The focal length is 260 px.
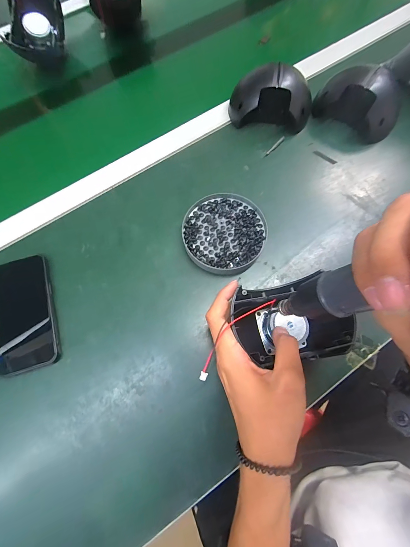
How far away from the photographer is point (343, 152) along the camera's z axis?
41.0 cm

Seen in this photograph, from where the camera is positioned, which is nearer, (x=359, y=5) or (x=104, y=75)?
(x=104, y=75)

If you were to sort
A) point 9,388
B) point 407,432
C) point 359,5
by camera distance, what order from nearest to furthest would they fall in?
point 407,432
point 9,388
point 359,5

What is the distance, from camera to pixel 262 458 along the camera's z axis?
0.208m

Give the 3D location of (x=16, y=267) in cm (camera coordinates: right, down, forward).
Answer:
(-24.7, -0.8, 33.9)

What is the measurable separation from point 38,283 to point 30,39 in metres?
0.471

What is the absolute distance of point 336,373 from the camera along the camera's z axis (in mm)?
310

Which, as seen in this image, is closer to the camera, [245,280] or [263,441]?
[263,441]

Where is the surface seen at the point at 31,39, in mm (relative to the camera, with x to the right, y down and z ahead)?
(-318, -427, 472)

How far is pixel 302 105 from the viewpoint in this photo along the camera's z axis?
1.304 ft

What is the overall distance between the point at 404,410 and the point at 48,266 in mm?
418

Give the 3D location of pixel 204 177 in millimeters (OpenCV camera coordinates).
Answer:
(-1, -149, 402)

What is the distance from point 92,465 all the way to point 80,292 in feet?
0.657

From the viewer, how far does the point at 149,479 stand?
27.8 centimetres

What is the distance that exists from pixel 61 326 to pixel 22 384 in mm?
76

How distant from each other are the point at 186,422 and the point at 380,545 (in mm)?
234

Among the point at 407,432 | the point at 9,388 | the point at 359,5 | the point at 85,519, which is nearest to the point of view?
the point at 407,432

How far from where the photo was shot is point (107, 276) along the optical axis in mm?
353

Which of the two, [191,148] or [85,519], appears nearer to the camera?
[85,519]

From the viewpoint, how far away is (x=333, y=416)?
1.649 ft

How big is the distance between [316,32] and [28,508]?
177.3 cm

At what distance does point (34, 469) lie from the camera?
0.290 m

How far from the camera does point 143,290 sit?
0.345 meters
